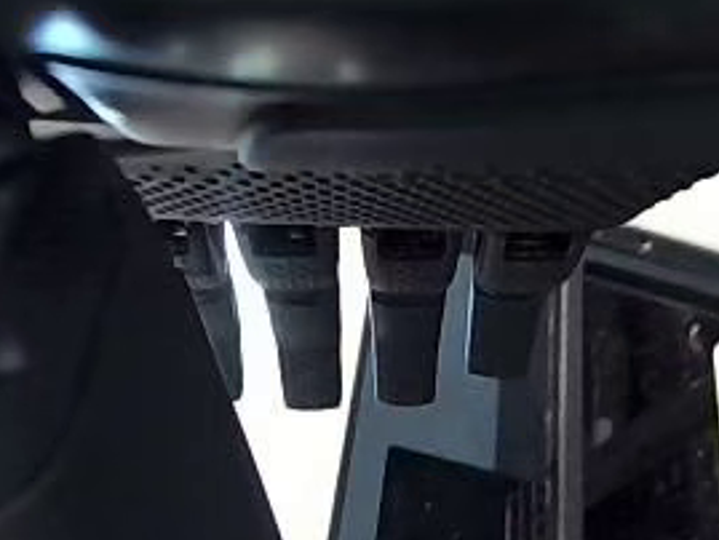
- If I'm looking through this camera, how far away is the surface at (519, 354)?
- ~15.7 cm
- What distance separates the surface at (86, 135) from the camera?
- ~6.3 cm
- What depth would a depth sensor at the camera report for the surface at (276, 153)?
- ~6.5 cm
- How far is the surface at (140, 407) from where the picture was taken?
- ~6.0 cm
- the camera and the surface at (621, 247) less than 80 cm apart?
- yes
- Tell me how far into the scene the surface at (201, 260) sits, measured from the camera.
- ~13.0 cm
